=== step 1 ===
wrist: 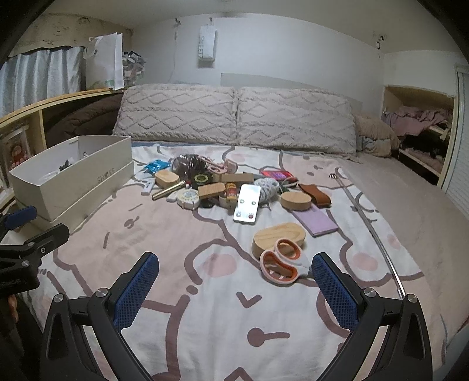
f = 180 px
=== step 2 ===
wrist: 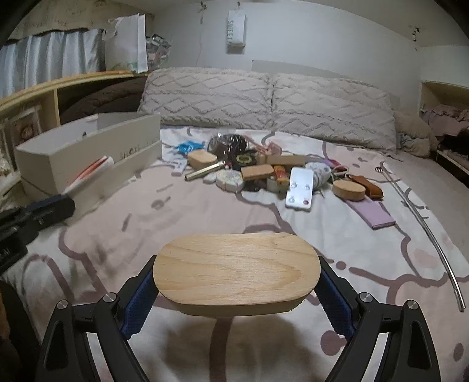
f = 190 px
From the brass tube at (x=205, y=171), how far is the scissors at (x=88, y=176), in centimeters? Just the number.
23.9
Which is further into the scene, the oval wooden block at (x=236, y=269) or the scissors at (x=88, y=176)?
scissors
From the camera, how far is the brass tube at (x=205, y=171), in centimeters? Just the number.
35.8
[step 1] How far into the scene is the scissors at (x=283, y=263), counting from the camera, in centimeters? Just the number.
21.6
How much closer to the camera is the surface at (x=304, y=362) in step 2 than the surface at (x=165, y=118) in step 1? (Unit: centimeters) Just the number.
68.2
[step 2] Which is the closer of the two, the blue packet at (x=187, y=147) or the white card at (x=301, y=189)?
white card
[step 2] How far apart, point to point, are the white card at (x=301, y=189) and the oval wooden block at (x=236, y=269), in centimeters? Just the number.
22.3
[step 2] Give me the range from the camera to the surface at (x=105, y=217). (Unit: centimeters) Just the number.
23.0
